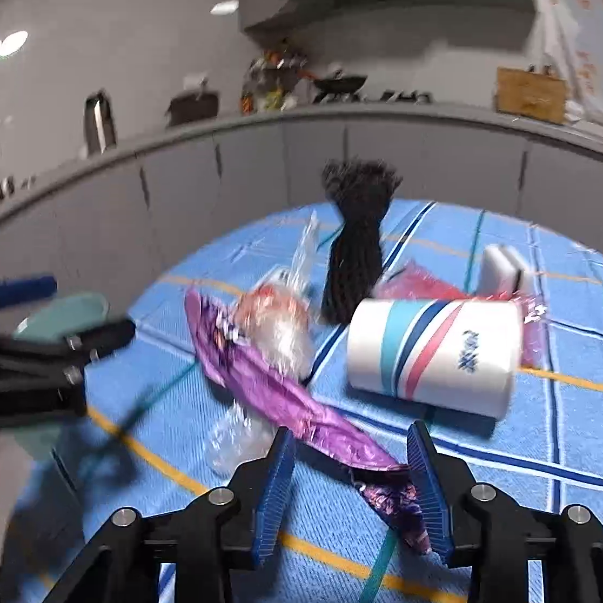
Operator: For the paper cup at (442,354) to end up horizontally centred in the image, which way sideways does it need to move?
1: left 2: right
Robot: 1
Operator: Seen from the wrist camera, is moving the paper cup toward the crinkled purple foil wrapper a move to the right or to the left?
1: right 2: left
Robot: 2
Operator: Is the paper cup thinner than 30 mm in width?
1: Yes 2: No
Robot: 2
